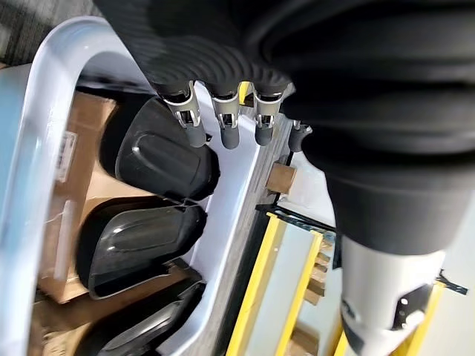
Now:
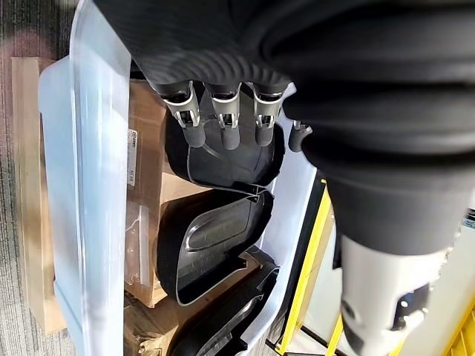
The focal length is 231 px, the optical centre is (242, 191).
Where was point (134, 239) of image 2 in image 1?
[55, 231]
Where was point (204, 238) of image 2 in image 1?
[129, 241]
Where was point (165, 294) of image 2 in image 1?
[80, 291]
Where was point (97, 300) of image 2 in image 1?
[6, 262]
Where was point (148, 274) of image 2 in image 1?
[64, 268]
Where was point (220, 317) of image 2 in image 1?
[134, 317]
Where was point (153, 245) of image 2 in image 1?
[73, 237]
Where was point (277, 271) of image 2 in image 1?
[202, 285]
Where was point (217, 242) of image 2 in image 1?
[143, 248]
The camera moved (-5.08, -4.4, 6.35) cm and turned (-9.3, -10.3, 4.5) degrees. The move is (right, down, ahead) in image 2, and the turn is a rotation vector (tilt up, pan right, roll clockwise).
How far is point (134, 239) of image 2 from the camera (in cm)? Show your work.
Match in image 1: (55, 231)
Lens distortion: small
With the camera's turn undone = (55, 231) rotated by (9.3, 10.3, -4.5) degrees = (120, 202)
Disparity in y = 202 − 239 = -37 px
Pixels from centre = 202 − 191 = 11 px
Depth = (focal length × move down − pixels from centre × move ahead) / disparity = (231 × (-4.4) − 11 × 6.35) / (-37) = (-1016.4 − 69.85) / (-37) = -1086.25 / (-37) = 29.4 cm
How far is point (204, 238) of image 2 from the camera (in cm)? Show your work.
Match in image 1: (129, 241)
Lens distortion: small
With the camera's turn undone = (129, 241) rotated by (9.3, 10.3, -4.5) degrees = (181, 207)
Disparity in y = 207 − 238 = -31 px
Pixels from centre = 207 − 191 = 16 px
Depth = (focal length × move down − pixels from centre × move ahead) / disparity = (231 × (-4.4) − 16 × 6.35) / (-31) = (-1016.4 − 101.6) / (-31) = -1118 / (-31) = 36.1 cm
